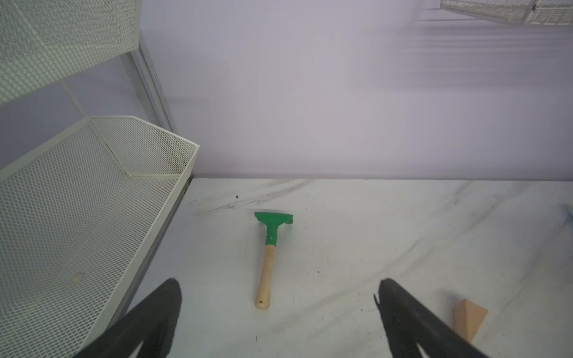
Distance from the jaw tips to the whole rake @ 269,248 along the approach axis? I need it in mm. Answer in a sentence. In the pointing direction, the distance still to close between the jaws and the whole rake @ 269,248 is 188 millimeters.
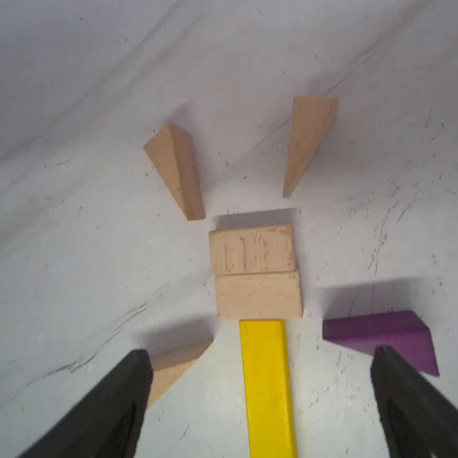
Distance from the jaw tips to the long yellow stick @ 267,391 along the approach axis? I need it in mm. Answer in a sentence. In the pointing direction, the distance still to close between the jaws and the long yellow stick @ 267,391 is 54 millimeters.
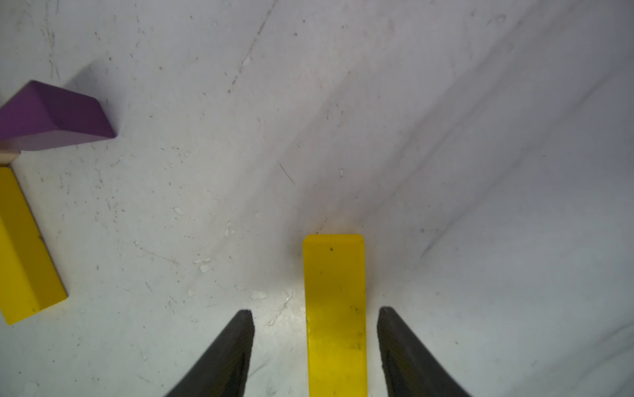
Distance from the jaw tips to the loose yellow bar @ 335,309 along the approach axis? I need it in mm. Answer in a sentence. In the pointing direction, the distance still to close between the jaws and the loose yellow bar @ 335,309 is 13 millimeters.
